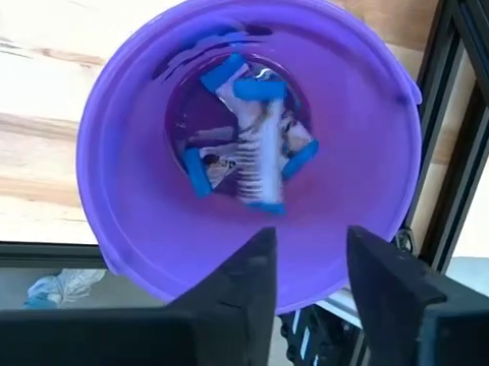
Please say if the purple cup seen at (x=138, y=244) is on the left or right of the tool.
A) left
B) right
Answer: A
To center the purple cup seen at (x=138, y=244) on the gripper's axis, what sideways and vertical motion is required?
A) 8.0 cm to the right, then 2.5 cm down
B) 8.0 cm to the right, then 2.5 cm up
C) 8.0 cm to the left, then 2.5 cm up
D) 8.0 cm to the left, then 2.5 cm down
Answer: D
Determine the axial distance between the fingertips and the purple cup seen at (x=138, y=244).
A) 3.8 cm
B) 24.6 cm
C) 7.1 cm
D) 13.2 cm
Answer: A
